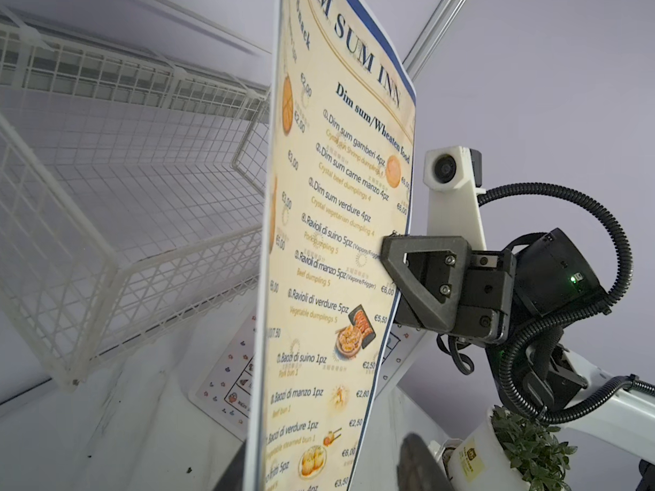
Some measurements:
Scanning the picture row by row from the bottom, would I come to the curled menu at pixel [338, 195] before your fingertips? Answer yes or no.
No.

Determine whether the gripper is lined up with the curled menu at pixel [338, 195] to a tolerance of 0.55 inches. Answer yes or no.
No.

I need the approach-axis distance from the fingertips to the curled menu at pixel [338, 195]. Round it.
Around 5 inches to go.

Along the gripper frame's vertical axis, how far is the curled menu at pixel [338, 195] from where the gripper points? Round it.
It's 1 inch up in the gripper's frame.

